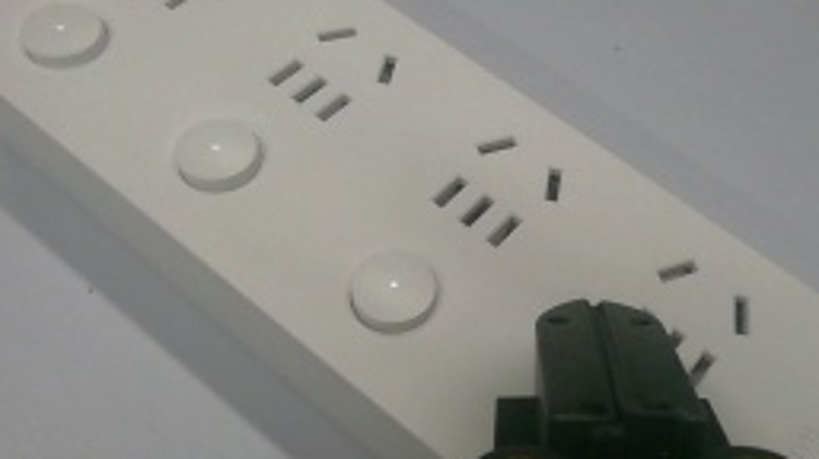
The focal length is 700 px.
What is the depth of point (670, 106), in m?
0.186
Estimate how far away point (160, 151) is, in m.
0.123
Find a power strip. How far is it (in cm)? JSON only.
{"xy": [368, 202], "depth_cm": 12.2}
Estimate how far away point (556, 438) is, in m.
0.074
